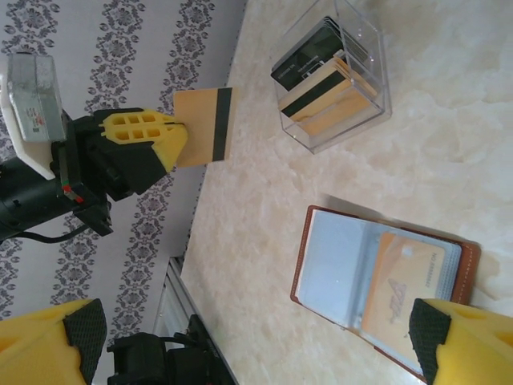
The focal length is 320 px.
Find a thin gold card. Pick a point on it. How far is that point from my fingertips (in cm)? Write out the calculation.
Where the fingertips would meet: pixel (258, 315), depth: about 9.3 cm
Thin gold card: pixel (202, 125), depth: about 27.5 cm
Ahead = object depth - fingertip depth = 27.5 - 9.3 = 18.2 cm
Right of the fingertips: about -4.8 cm
Down from the fingertips: about -9.7 cm
Total distance = sqrt(ahead^2 + right^2 + down^2) = sqrt(18.2^2 + (-4.8)^2 + (-9.7)^2) = 21.2 cm
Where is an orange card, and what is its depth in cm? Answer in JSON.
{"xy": [405, 285], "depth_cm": 23.7}
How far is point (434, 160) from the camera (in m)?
0.244
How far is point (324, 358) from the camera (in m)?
0.308
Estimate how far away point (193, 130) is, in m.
0.274
